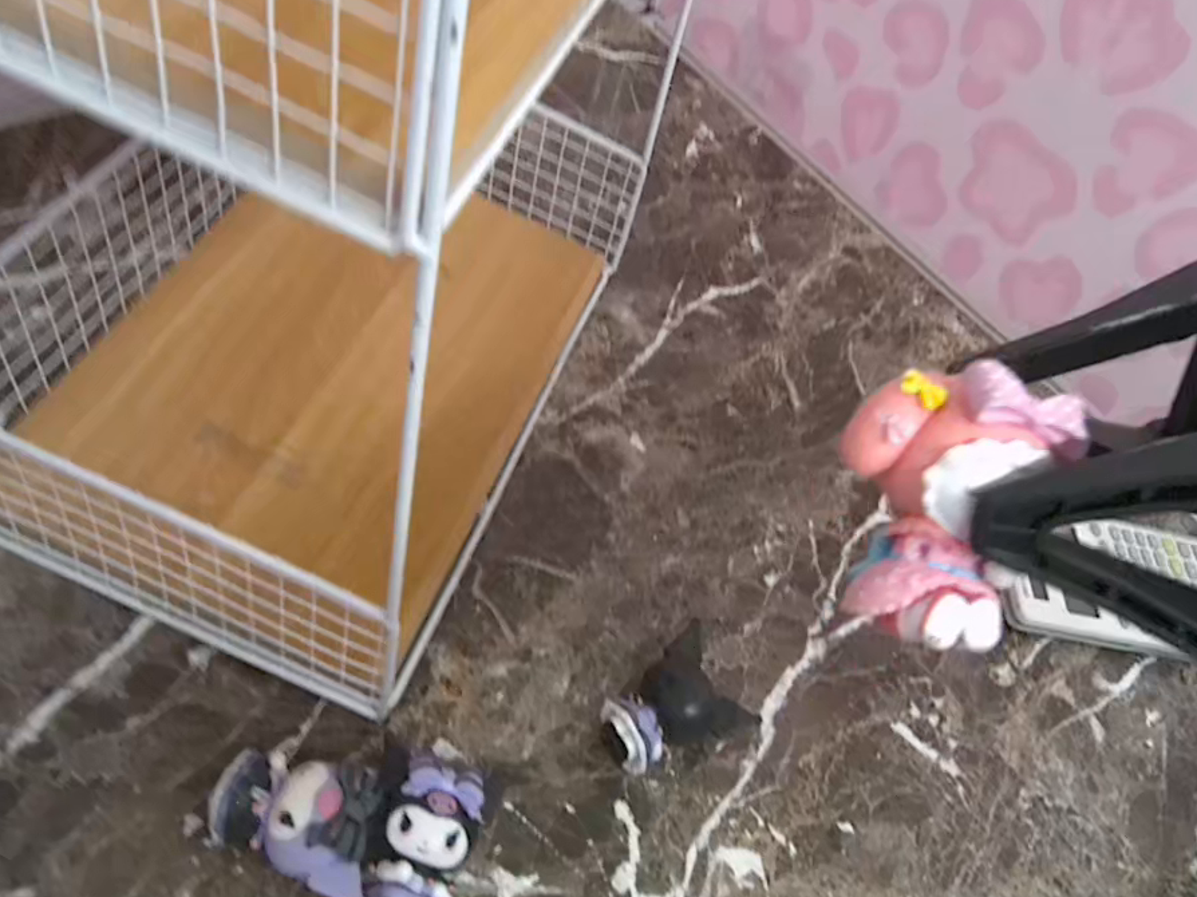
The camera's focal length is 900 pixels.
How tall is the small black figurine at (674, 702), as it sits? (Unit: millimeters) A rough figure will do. 30 mm
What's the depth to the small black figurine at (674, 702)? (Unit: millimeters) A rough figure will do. 387 mm
